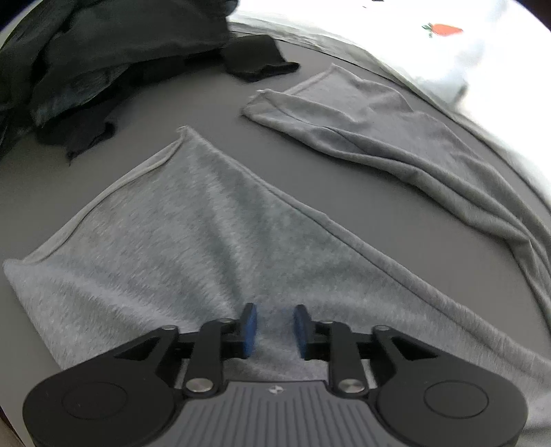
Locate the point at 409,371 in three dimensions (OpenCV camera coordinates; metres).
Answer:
(0.039, 0.035, 0.062)

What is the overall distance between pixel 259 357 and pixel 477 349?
0.18 m

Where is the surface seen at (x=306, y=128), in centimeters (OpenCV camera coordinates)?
(3.0, -12.4, 24.3)

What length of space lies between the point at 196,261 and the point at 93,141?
220mm

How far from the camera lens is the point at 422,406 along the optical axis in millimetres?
47

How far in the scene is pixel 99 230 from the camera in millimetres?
173

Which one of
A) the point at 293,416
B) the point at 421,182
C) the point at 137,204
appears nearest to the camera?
the point at 293,416

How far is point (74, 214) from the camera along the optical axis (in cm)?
18.3

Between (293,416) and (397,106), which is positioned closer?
(293,416)

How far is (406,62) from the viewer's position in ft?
1.05

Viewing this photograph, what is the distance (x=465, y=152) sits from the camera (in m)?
0.28

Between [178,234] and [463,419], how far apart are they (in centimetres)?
18.7

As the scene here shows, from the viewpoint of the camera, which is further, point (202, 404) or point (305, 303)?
point (305, 303)

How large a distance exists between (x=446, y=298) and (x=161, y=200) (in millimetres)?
241

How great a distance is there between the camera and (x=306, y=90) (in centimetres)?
28.7

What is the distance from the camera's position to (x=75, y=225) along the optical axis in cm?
17.4

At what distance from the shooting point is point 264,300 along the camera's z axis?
0.530 feet

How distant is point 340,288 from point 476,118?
16.91 inches

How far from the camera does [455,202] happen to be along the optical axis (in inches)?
8.68

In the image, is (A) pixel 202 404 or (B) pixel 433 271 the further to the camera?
(B) pixel 433 271

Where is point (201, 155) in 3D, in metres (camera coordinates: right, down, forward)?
(-0.068, -0.084, 0.214)

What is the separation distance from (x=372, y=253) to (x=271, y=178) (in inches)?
4.00

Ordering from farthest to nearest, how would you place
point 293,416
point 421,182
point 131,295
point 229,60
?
point 229,60 → point 421,182 → point 131,295 → point 293,416
